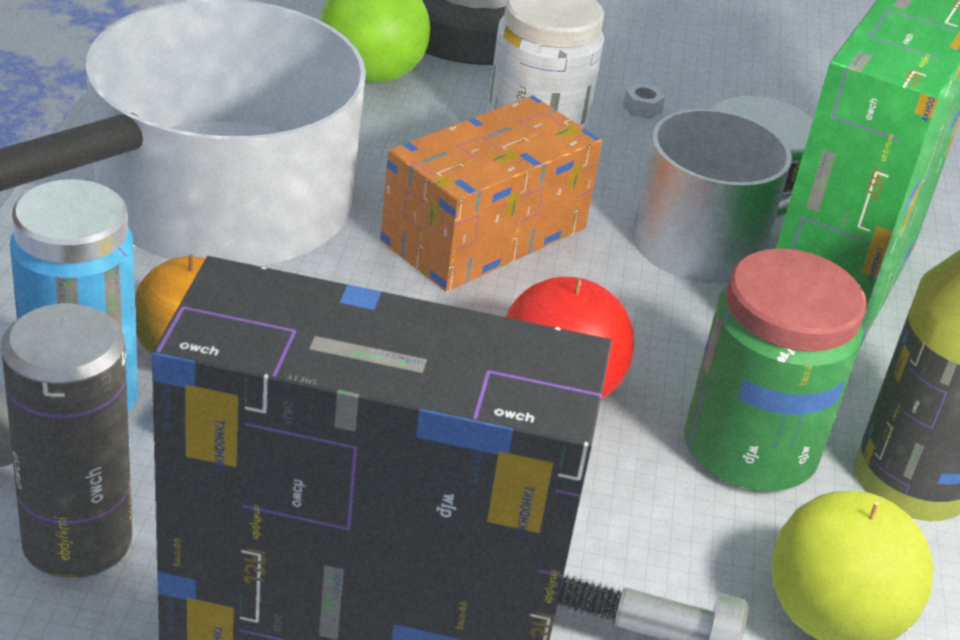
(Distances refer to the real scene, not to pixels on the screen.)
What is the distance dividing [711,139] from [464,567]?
51.6cm

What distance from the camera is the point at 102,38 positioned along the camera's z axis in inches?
38.01

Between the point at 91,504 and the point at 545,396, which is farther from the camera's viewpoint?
the point at 91,504

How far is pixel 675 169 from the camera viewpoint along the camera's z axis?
96.0 centimetres

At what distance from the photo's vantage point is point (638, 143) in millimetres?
1121

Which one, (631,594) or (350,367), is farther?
(631,594)

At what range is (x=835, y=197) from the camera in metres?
0.87

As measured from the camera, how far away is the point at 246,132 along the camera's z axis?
41.98 inches

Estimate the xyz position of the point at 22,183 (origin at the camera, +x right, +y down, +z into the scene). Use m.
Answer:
(-0.247, -0.074, 0.838)

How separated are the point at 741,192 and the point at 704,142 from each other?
0.09 metres

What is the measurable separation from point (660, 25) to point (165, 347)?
0.80m

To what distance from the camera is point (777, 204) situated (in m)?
0.99

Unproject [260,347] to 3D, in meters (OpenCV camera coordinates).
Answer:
(-0.079, 0.010, 0.560)

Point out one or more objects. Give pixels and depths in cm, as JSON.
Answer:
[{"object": "box", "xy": [878, 144], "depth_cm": 83.8}, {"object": "jar", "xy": [549, 55], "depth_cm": 102.6}]

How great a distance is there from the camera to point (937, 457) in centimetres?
82.0

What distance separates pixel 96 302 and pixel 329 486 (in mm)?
249

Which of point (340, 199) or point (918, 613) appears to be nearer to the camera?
point (918, 613)

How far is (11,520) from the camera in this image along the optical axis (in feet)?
2.54
